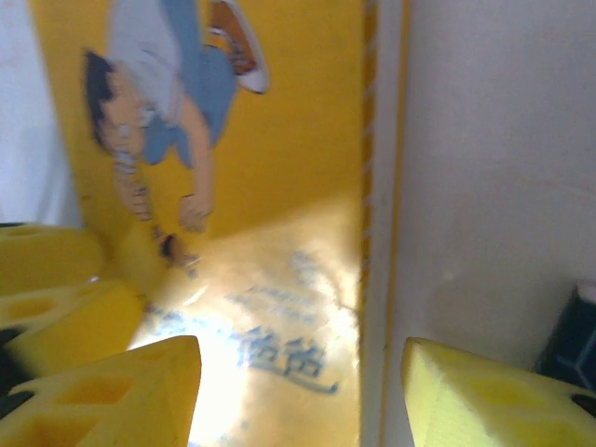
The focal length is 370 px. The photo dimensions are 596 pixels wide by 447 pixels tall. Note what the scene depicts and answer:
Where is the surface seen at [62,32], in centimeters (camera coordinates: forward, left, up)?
(12.6, 8.1, 6.7)

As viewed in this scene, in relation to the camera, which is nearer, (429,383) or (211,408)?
(429,383)

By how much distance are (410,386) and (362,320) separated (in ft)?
0.062

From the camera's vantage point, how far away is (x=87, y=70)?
0.125 meters

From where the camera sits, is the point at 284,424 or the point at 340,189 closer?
the point at 340,189

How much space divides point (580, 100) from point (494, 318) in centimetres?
5.1

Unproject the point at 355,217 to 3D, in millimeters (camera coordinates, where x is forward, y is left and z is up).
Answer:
(87, -14, 1)

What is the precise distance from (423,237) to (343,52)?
4.8 cm

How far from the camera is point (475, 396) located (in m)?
0.064

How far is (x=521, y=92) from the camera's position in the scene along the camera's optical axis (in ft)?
0.236

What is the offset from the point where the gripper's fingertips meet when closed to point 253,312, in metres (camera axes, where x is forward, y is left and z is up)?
(0.022, 0.015, 0.006)

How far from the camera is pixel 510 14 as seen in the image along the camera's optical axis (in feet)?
0.227

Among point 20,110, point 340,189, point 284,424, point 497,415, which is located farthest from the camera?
point 20,110

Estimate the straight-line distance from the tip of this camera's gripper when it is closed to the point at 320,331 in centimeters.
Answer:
1.2

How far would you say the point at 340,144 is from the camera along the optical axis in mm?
82

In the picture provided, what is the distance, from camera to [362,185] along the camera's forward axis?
8.3 centimetres

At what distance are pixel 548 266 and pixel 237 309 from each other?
0.284 feet

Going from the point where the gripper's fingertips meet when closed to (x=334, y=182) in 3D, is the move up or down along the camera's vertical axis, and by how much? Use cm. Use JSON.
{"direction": "up", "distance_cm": 4.3}

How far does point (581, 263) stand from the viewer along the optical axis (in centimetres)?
7.5

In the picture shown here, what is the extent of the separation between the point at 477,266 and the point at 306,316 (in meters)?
0.047

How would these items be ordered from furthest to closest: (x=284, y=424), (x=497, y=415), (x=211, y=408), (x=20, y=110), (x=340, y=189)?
(x=20, y=110) → (x=211, y=408) → (x=284, y=424) → (x=340, y=189) → (x=497, y=415)

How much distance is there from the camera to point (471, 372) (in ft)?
0.236

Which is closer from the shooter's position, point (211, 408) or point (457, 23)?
point (457, 23)

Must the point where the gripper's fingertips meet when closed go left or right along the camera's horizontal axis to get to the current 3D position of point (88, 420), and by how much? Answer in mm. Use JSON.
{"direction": "left", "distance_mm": 35}

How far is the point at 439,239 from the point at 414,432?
4.6 centimetres

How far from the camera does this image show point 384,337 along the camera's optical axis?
10.7 cm

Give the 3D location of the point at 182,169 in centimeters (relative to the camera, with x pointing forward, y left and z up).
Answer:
(11.2, 3.5, 1.7)
